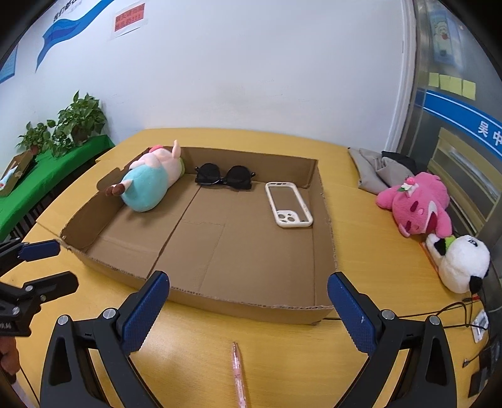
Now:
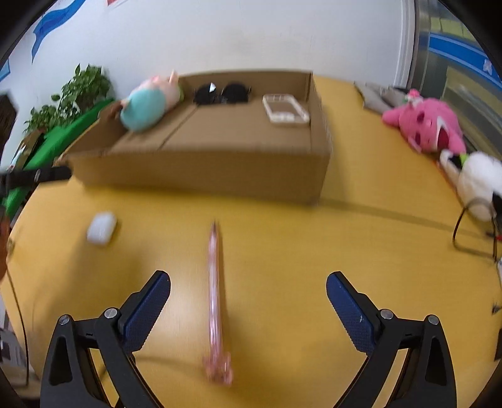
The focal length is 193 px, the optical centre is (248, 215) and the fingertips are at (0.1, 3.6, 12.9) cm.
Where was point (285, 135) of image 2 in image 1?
[289, 241]
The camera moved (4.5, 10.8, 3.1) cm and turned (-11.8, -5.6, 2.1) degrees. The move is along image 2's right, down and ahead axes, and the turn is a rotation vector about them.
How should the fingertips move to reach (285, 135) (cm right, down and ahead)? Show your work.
Match in image 1: (289, 241)
Lens distortion: too large to triangulate
Depth ≈ 29.7 cm
Right of the camera ≈ 6.1 cm
Down from the camera ≈ -13.3 cm
Offset = (right, down, depth) − fingertips = (6.1, -13.3, 29.7) − (0.1, 3.6, 12.9) = (6.0, -16.9, 16.8) cm
Between the fingers? no
